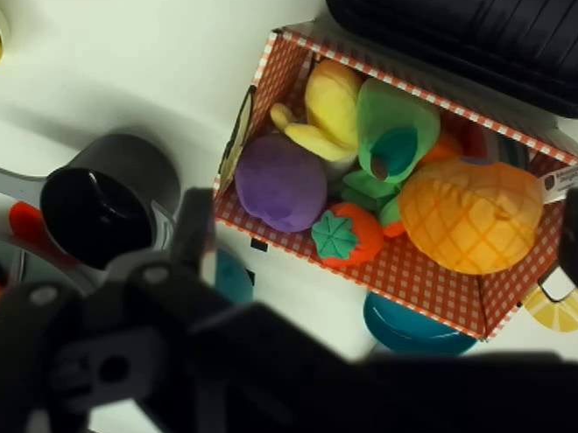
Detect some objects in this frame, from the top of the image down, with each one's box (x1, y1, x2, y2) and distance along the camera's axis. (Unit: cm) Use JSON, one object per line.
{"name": "purple plush toy", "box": [234, 134, 327, 233], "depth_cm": 49.2}
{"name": "orange plush pineapple", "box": [398, 158, 542, 275], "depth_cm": 42.7}
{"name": "plush strawberry", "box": [312, 203, 384, 267], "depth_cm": 49.7}
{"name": "blue plate", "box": [363, 293, 476, 356], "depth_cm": 65.6}

